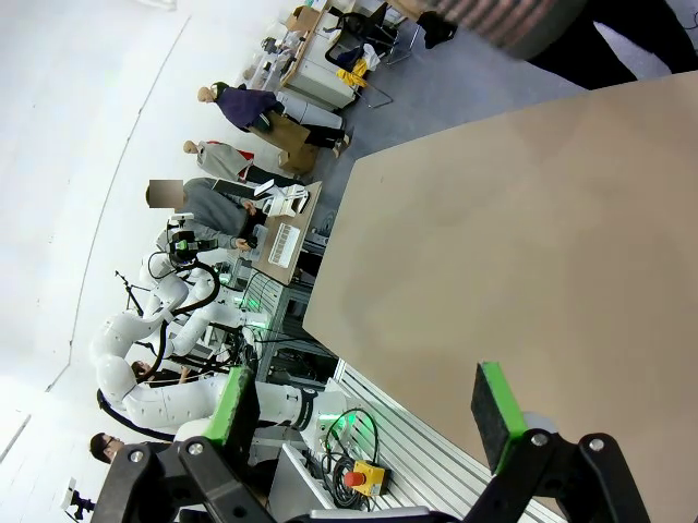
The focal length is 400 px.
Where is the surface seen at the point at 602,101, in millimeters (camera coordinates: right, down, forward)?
(387, -256, 480)

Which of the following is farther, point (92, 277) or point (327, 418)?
point (92, 277)

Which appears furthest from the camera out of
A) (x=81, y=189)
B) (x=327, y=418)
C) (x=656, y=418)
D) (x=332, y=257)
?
(x=81, y=189)

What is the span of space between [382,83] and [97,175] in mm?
3101

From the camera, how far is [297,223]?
2208 mm

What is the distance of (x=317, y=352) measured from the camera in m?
2.289

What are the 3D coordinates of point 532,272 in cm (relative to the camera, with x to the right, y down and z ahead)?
(26.9, 0.7, 54.0)

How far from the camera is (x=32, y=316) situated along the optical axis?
3.176 metres

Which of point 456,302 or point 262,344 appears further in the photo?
point 262,344

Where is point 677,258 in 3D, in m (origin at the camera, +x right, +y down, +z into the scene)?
(0.374, -0.011, 0.339)

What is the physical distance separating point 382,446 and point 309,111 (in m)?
3.723

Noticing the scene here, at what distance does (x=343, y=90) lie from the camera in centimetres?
385.2

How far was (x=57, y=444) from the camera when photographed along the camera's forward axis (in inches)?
106.34

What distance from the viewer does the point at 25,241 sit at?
306.5 centimetres

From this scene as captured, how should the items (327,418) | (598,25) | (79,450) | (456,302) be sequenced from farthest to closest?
(79,450) → (598,25) → (327,418) → (456,302)

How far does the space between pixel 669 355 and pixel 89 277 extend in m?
4.373

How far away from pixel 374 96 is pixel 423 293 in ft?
11.896

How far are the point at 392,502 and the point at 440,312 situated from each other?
0.504m

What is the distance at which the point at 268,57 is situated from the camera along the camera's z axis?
12.285 ft

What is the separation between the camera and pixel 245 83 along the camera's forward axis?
152.87 inches

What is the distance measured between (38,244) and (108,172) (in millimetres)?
1073

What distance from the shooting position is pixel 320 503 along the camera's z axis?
1025 millimetres

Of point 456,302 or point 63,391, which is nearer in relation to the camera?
point 456,302
